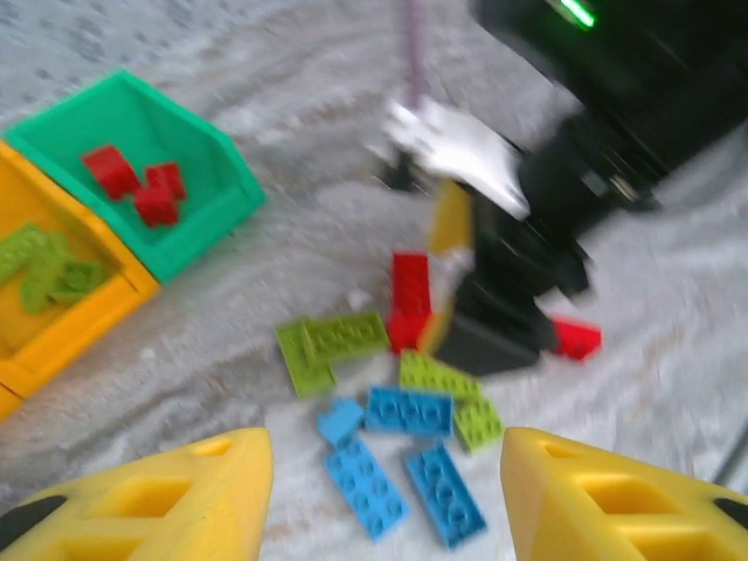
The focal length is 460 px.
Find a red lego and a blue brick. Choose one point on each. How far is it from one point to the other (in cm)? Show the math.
Red lego: at (105, 163), depth ≈ 42.3 cm
Blue brick: at (452, 511), depth ≈ 31.1 cm
Gap across the image ≈ 40.5 cm
Depth gap = 42.3 - 31.1 = 11.2 cm
Total distance = sqrt(gap across the image^2 + depth gap^2) = sqrt(40.5^2 + 11.2^2) = 42.0 cm
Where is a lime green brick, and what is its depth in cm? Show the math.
Location: (312, 380)
Opposite edges: (292, 322), (318, 393)
Span in the image = sqrt((318 - 292)^2 + (393 - 322)^2) = 76 px
Real span ≈ 6.2 cm
Depth = focal length * real span / span in the image = 460 * 6.2 / 76 = 37.5 cm
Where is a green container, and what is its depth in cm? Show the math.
Location: (120, 111)
Opposite edges: (72, 97), (223, 235)
Span in the image = sqrt((223 - 72)^2 + (235 - 97)^2) = 205 px
Real span ≈ 18.4 cm
Depth = focal length * real span / span in the image = 460 * 18.4 / 205 = 41.3 cm
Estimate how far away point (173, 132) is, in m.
0.43
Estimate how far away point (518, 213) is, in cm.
22.0
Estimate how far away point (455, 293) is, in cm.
21.6
